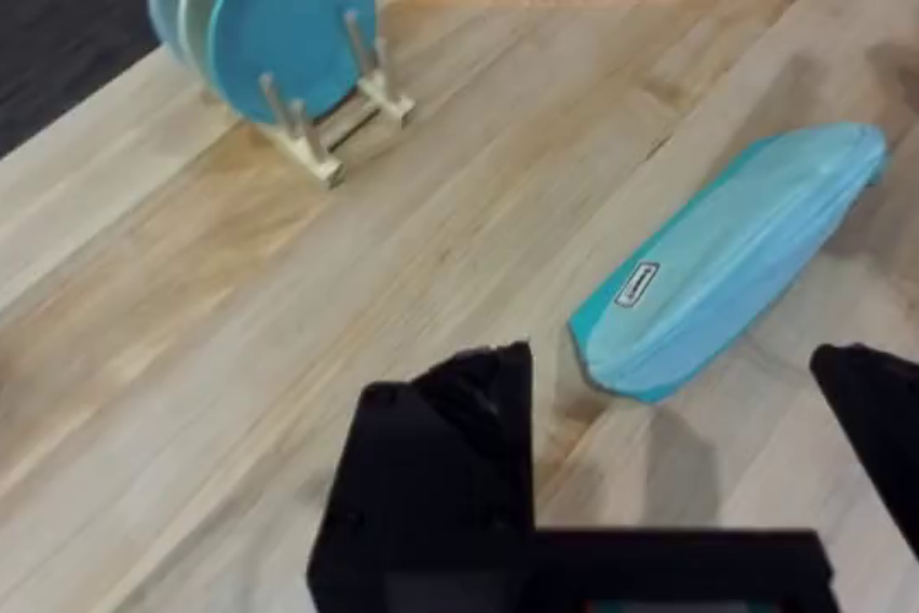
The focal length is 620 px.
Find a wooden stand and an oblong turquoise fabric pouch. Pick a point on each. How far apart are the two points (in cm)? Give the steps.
Wooden stand: pixel (312, 148), depth ≈ 39.4 cm
Oblong turquoise fabric pouch: pixel (727, 257), depth ≈ 33.9 cm
Difference in the image plane ≈ 25.8 cm
Depth difference = 39.4 - 33.9 = 5.5 cm
Straight-line distance = sqrt(difference in the image plane^2 + depth difference^2) = sqrt(25.8^2 + 5.5^2) = 26.4 cm
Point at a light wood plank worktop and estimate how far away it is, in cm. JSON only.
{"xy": [249, 324], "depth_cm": 38.8}
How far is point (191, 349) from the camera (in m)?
0.380
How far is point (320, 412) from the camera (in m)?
0.375
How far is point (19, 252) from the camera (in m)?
0.390
